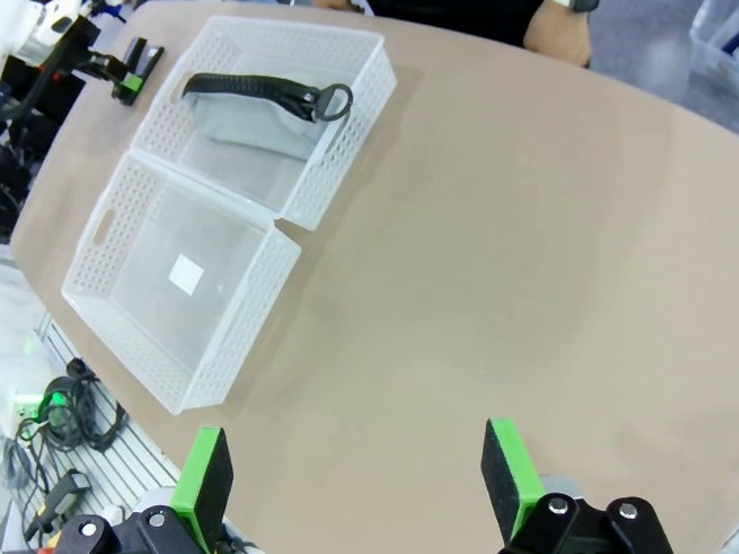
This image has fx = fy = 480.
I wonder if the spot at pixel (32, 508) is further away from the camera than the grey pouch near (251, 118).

Yes

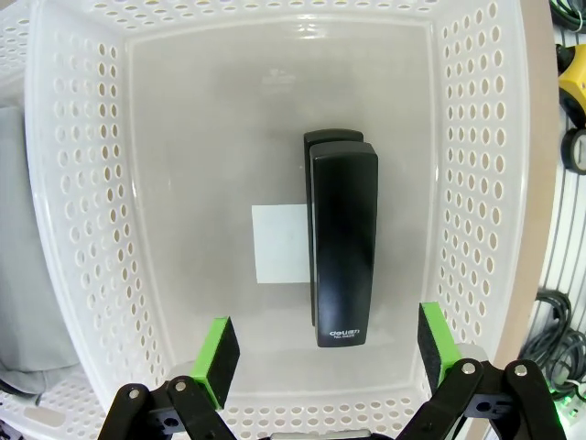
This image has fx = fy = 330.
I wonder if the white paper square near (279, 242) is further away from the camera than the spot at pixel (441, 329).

Yes

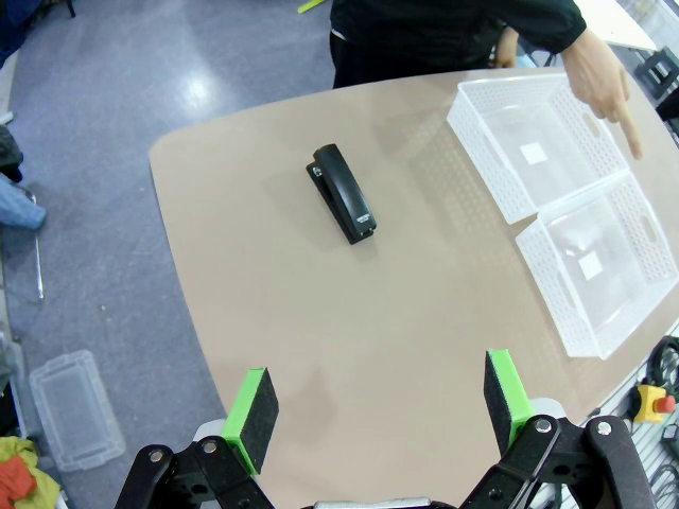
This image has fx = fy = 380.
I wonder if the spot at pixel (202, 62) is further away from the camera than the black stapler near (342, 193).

Yes

